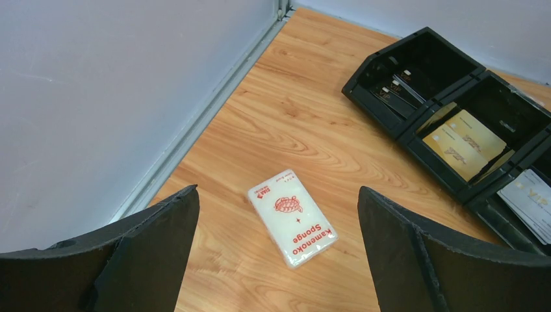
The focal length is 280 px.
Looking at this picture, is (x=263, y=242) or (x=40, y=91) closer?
(x=40, y=91)

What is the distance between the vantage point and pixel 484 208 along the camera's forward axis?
1.148ft

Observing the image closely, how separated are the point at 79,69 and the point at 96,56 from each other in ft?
0.073

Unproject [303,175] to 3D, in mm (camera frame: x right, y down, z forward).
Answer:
(33, 24, 407)

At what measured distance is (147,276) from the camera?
9.1 centimetres

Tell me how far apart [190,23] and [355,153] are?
30.6 cm

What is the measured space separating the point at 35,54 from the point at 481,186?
0.491 metres

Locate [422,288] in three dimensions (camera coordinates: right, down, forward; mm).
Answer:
(42, 38, 82)

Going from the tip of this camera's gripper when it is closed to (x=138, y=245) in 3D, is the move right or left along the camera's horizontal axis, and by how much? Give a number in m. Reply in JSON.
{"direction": "left", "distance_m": 0.042}

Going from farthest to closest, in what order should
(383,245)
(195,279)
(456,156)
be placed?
(456,156)
(195,279)
(383,245)

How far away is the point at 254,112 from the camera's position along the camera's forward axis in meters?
0.461

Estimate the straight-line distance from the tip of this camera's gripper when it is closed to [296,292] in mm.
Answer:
230

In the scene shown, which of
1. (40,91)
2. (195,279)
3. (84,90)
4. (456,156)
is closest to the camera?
(40,91)

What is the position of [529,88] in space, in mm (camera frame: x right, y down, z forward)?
(470, -132, 524)

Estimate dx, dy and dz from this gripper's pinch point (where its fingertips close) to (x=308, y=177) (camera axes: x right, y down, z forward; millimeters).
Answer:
(41, 10, 257)

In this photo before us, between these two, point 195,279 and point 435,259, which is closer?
point 435,259

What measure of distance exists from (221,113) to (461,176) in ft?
1.180

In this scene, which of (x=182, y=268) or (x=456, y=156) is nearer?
(x=182, y=268)

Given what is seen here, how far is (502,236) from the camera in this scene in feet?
1.120

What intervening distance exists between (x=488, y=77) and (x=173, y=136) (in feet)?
1.647

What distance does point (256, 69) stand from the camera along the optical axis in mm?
509

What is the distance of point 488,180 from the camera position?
344 millimetres

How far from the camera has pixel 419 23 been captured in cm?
55.9

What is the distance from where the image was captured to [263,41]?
22.23 inches

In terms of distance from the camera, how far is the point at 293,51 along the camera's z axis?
0.539 m

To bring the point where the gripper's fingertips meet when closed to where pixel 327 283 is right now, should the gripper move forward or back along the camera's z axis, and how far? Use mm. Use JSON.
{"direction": "forward", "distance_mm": 187}

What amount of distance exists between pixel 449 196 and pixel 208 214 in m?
0.334
